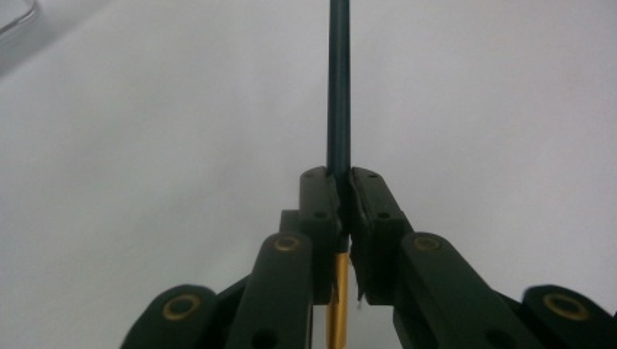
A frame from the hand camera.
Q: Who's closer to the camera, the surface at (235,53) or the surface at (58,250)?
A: the surface at (58,250)
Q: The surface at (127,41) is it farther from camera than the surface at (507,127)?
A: no
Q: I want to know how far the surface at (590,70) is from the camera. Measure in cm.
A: about 19.9 centimeters
